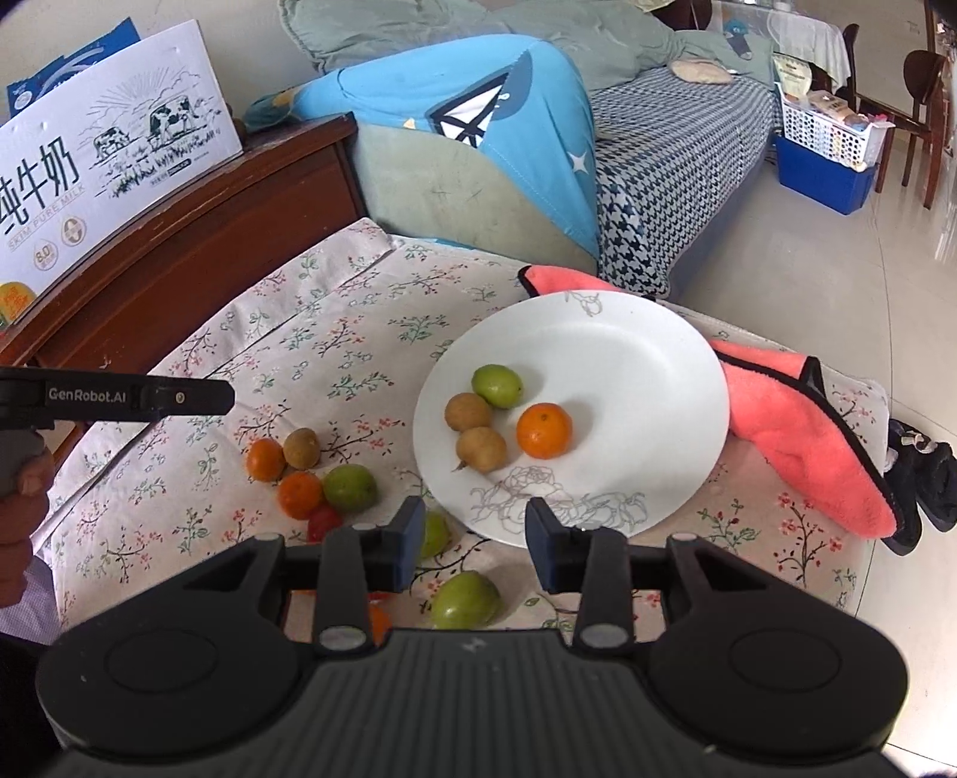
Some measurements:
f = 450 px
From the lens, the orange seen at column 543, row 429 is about 24.8 centimetres away.
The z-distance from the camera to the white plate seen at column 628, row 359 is 29.2 centimetres.
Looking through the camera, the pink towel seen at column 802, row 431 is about 20.6 centimetres away.
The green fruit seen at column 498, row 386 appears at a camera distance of 28.1 centimetres.
